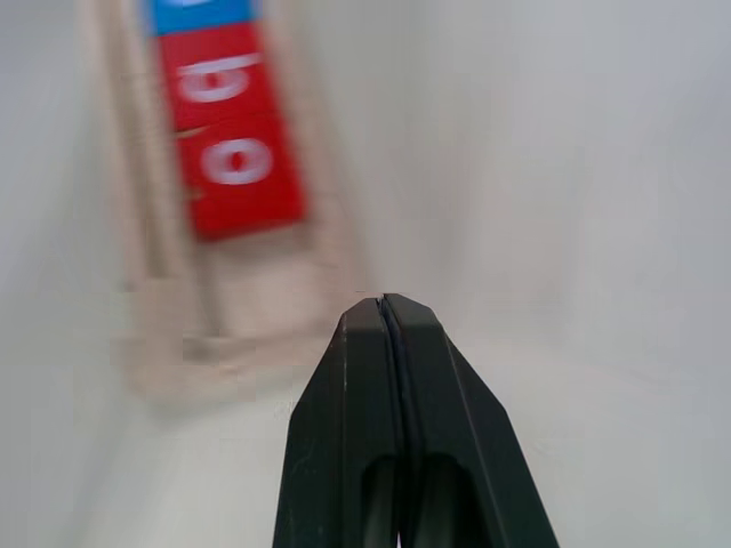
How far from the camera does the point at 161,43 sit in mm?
131

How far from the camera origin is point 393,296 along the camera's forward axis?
95mm

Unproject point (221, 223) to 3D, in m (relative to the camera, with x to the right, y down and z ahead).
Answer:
(-0.038, -0.014, 0.125)

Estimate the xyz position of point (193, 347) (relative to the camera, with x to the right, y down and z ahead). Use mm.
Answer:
(-46, 21, 124)

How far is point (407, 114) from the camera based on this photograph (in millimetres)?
150

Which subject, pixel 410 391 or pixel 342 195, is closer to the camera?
pixel 410 391

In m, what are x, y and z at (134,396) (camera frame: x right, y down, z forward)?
(-0.061, 0.033, 0.121)

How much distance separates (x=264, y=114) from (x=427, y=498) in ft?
0.360

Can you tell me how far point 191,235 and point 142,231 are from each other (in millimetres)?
14

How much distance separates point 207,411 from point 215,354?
0.050ft

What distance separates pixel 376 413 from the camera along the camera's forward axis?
2.44 inches

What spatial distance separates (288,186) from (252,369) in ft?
0.172

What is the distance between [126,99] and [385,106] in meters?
0.079

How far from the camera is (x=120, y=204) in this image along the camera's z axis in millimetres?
129

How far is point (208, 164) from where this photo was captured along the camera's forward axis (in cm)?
12.6

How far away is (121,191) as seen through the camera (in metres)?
0.130

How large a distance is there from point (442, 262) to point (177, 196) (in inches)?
3.14

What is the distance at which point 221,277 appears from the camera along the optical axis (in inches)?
5.08

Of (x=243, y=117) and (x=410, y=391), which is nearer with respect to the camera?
(x=410, y=391)

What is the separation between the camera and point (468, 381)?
0.068 metres
